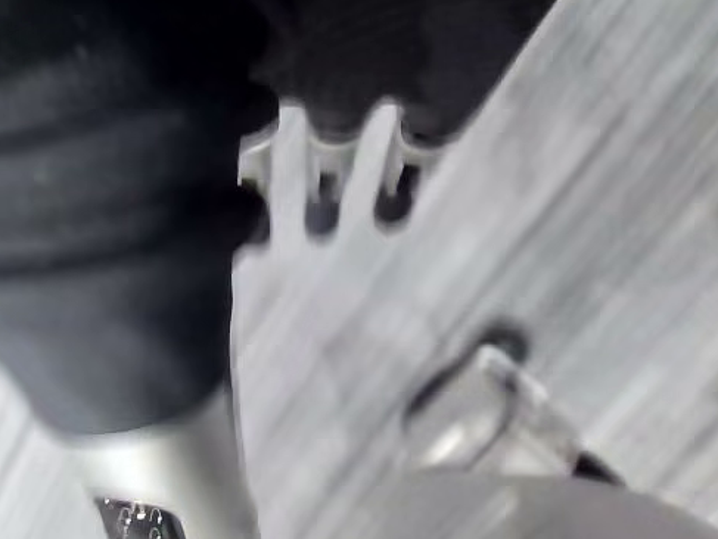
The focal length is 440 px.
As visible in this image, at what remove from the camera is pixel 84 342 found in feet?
0.177

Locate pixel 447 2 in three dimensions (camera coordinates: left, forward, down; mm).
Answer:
(-14, 76, -43)

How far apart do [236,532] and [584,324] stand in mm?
526

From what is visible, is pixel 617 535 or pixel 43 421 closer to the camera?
pixel 43 421

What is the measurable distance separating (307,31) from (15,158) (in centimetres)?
4.8

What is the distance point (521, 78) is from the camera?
1.734 ft

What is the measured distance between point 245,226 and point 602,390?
56.4 centimetres

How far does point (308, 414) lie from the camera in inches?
22.33

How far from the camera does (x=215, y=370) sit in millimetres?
66

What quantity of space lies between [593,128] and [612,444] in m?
0.347

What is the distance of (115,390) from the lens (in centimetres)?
5.9

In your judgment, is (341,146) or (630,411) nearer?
(341,146)

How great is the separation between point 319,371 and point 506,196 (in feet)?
0.998

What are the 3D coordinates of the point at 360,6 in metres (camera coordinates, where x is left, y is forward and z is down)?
(0.000, 0.071, -0.040)

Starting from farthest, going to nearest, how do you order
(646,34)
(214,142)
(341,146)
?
(646,34) → (341,146) → (214,142)

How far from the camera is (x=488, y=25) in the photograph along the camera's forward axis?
8.4 cm

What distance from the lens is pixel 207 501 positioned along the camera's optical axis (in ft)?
0.232

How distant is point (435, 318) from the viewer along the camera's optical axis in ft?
1.784

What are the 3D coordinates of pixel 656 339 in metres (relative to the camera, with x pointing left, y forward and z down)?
(-0.319, 0.523, 0.077)

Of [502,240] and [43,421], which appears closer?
[43,421]

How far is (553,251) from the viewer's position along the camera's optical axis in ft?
1.740

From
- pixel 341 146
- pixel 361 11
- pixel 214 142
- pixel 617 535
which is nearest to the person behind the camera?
pixel 214 142
